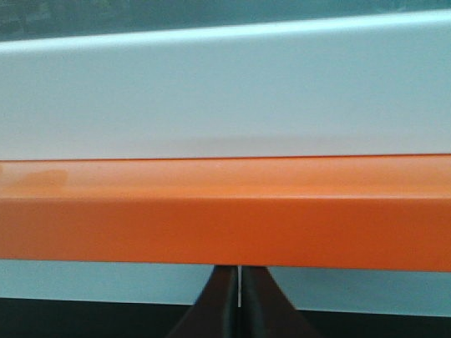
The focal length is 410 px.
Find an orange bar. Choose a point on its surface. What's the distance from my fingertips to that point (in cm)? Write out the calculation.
Where the fingertips would meet: pixel (237, 288), depth ≈ 12.0 cm
Orange bar: pixel (236, 209), depth ≈ 10.8 cm
Ahead = object depth - fingertip depth = 10.8 - 12.0 = -1.2 cm
Right of the fingertips ≈ 0.0 cm
Down from the fingertips ≈ -2.4 cm
Distance = √(ahead² + right² + down²) = √((-1.2)² + 0.0² + (-2.4)²) = 2.7 cm
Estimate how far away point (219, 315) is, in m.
0.086
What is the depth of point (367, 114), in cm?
11.0
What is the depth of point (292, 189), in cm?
10.8
